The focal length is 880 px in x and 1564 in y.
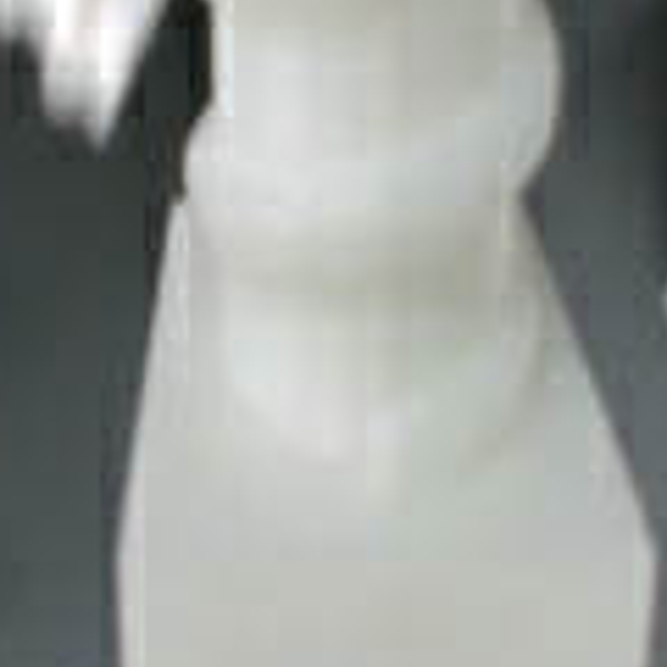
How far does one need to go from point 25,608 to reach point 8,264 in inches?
1.52

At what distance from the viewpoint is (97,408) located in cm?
15.1

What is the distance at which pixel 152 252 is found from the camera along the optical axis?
0.144 m

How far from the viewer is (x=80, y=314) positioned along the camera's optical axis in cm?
14.7

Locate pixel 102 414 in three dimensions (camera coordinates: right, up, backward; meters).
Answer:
(-0.040, -0.008, -0.151)

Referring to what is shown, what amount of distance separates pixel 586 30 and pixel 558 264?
0.068ft

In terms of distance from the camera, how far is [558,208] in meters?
0.137

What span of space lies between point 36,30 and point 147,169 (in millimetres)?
21

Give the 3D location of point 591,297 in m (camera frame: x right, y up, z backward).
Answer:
(0.040, 0.003, -0.140)

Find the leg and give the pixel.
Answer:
(352,397)

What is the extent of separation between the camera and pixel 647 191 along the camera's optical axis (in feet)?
0.446

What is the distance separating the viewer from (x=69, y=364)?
0.149 metres

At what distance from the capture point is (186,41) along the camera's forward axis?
0.135 meters

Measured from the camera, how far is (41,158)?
141 mm

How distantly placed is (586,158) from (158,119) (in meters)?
0.066
